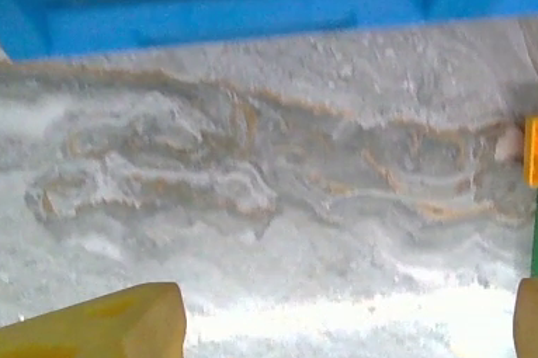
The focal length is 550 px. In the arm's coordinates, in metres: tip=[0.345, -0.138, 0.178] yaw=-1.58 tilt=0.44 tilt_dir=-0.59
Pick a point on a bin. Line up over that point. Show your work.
Bin: pixel (235, 20)
Spot straight below the gripper: (258, 154)
Error right in the picture: about -0.013 m
Error up in the picture: about 0.056 m
Picture right, in the arm's axes = (cos(yaw), sin(yaw)) = (cos(-1.58), sin(-1.58)) = (-0.009, -1.000)
Picture up, in the arm's axes = (-sin(yaw), cos(yaw)) = (1.000, -0.009)
Move = error right * picture right + error up * picture up = -0.013 * (-0.009, -1.000) + 0.056 * (1.000, -0.009) = (0.056, 0.012) m
Goal = tip + move = (0.345, -0.138) + (0.056, 0.012) = (0.401, -0.126) m
Distance to move = sqrt(0.056^2 + 0.012^2) = 0.057 m
Lined up before moving (within 0.02 m)? 0.057 >= 0.02, so no
